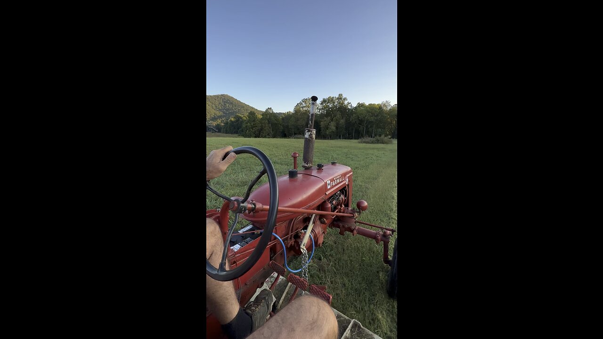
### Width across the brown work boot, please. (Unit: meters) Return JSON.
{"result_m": 0.11}

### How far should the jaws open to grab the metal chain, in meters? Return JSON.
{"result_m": 0.03}

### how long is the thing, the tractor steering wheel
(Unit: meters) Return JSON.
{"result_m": 0.45}

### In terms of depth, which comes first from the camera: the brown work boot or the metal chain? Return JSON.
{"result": "brown work boot"}

